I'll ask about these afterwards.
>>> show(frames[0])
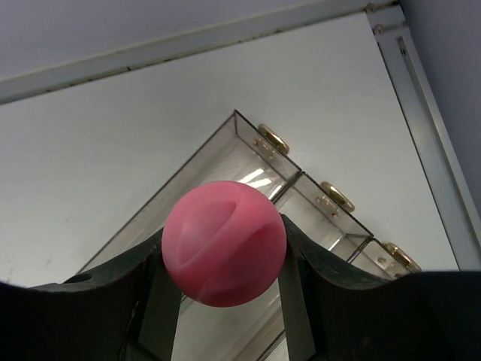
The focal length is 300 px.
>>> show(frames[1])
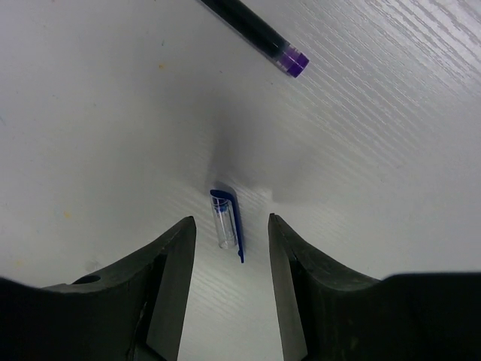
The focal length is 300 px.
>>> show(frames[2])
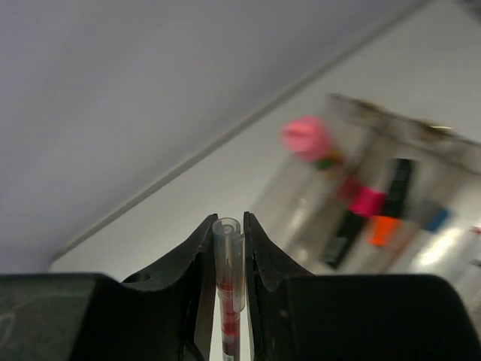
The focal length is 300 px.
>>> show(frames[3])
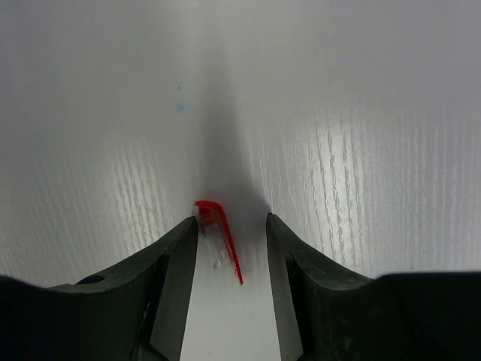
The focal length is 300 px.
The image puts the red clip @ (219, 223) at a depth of 0.148 meters.
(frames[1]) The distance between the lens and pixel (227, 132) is 0.148 meters.
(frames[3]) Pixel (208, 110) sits 0.134 meters from the camera.
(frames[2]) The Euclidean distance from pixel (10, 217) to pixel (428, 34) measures 0.975 meters.
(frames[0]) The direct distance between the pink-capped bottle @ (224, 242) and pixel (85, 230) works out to 0.268 meters.
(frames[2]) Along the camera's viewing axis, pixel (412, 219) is 0.325 meters out.
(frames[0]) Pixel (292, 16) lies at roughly 0.364 meters from the camera.
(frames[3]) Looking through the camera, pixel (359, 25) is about 0.129 meters away.
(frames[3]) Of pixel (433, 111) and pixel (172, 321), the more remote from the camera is pixel (433, 111).
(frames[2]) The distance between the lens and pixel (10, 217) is 0.763 meters.
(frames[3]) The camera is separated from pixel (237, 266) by 0.154 meters.
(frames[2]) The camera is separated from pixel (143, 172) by 0.676 meters.
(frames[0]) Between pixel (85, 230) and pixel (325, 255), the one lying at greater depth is pixel (85, 230).
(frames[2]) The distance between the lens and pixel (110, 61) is 0.441 meters.
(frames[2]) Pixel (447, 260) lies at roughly 0.292 meters from the camera.
